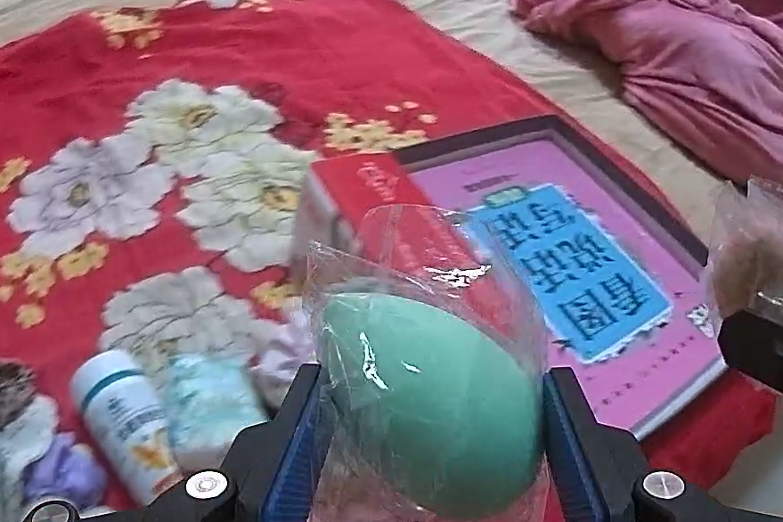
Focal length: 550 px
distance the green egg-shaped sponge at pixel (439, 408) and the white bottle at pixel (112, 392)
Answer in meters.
0.25 meters
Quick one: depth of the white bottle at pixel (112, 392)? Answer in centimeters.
26 centimeters
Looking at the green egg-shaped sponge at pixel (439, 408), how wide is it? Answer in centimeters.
3 centimeters
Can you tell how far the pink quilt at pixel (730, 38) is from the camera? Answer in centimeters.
59 centimeters
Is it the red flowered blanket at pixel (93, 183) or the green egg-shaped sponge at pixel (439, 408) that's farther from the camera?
the red flowered blanket
